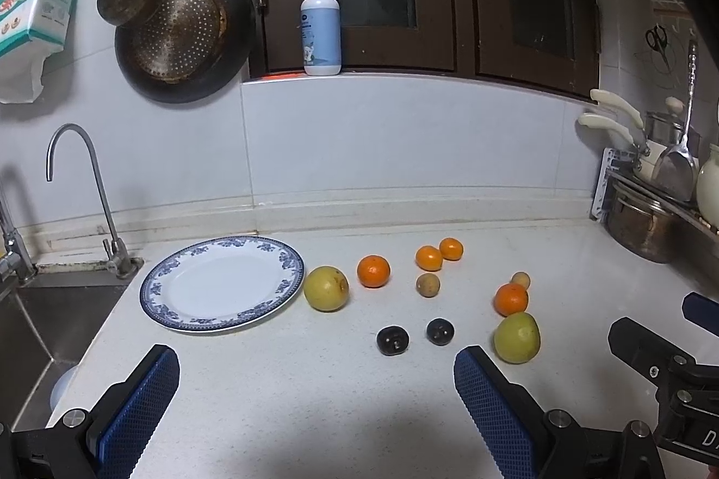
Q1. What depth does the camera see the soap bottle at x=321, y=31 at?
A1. Roughly 41.6 cm.

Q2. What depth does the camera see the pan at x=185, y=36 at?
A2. Roughly 36.5 cm.

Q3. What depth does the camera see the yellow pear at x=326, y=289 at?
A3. Roughly 34.5 cm.

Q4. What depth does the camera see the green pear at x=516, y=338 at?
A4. Roughly 25.6 cm.

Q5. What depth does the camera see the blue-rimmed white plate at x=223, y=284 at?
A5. Roughly 41.8 cm.

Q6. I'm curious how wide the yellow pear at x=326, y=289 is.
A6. Roughly 4.9 cm.

